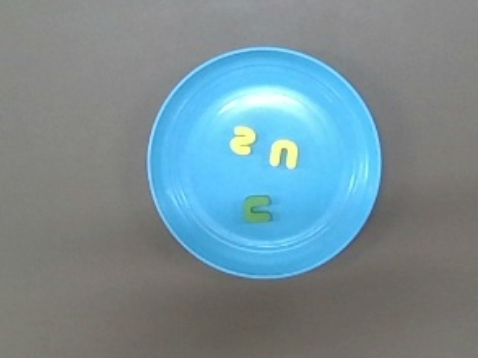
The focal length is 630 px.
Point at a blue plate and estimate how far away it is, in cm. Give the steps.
Position in the image: (264, 158)
Endpoints: (148, 162), (381, 162)
Size in the image = 381 - 148 = 233 px
Physical size: about 19.7 cm
Distance from the camera = focal length * physical size / size in the image = 630 * 19.7 / 233 = 53.3 cm
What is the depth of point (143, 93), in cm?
55.4
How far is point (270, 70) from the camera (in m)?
0.537
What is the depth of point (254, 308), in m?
0.571
